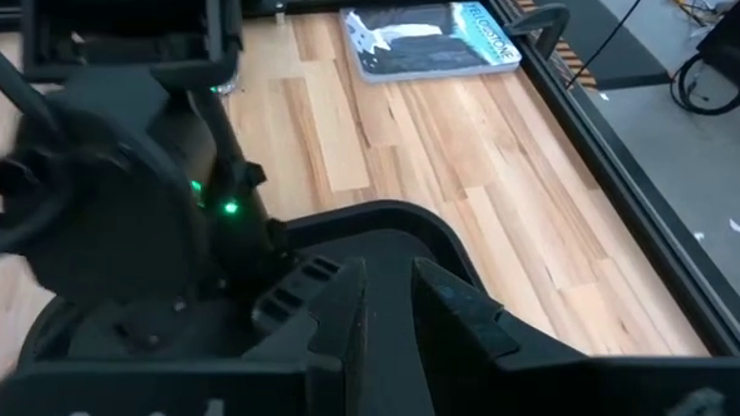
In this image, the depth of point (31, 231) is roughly 12.7 cm.
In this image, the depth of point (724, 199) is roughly 161.0 cm.
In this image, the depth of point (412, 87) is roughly 51.1 cm.
